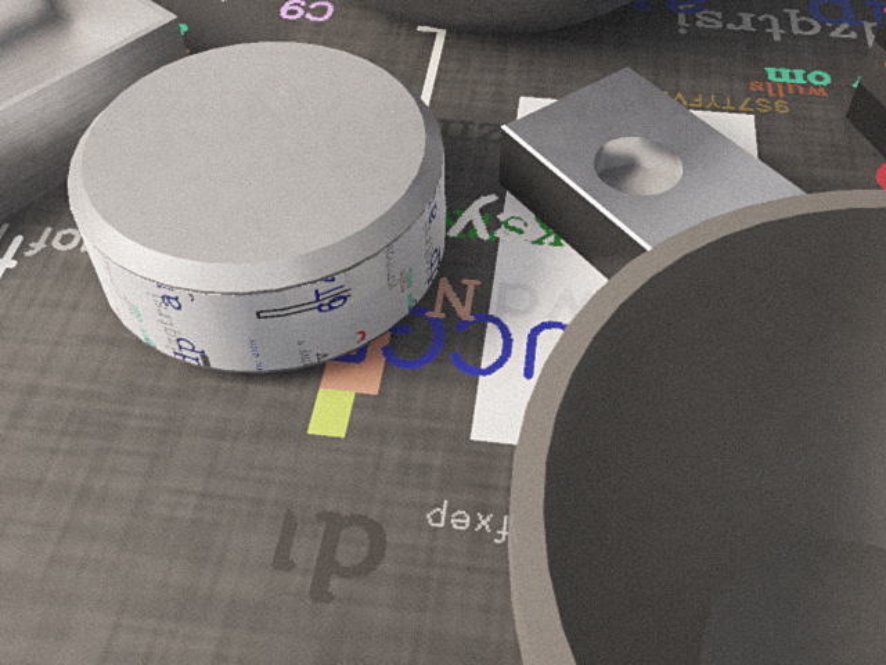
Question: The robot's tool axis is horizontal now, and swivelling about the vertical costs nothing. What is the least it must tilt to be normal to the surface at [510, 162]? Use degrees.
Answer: 0

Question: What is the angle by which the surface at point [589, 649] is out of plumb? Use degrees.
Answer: 35

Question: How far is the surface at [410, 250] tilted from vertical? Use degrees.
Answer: 0

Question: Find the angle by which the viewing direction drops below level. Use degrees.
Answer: 50

